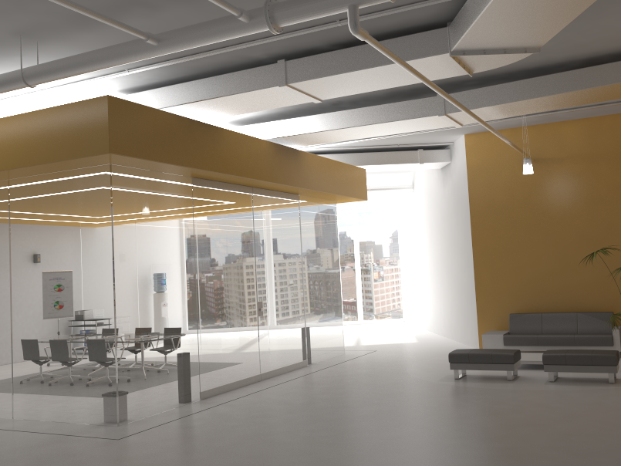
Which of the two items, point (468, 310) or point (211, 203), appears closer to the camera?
point (211, 203)

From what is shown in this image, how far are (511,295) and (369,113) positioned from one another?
5.48 metres

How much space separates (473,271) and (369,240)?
8170 mm

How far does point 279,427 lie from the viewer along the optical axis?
802 centimetres

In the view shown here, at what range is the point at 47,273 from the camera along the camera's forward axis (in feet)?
29.9

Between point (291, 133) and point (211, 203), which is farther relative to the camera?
point (291, 133)

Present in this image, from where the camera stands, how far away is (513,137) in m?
14.0

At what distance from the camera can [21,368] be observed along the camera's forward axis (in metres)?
9.27

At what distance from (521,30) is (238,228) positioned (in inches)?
230

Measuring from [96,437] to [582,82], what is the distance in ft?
25.3

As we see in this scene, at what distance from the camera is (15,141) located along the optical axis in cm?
870

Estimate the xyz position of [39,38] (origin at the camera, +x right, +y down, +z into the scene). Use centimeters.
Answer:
(-298, -215, 747)

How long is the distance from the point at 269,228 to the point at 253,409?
387 centimetres

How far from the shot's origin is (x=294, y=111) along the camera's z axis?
454 inches

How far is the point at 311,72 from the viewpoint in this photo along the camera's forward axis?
27.1 ft

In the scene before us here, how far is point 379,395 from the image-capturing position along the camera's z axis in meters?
9.69

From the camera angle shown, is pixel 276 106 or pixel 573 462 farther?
pixel 276 106

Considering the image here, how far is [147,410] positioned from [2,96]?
192 inches

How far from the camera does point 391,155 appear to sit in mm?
15496

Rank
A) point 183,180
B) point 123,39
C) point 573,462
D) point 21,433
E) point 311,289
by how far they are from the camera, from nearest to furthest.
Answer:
point 573,462 < point 123,39 < point 21,433 < point 183,180 < point 311,289

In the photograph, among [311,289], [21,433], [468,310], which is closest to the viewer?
[21,433]

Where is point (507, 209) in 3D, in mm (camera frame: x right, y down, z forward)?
(4015, -482, 13989)

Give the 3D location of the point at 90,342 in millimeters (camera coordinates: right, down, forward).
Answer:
(-2801, 1390, 8723)
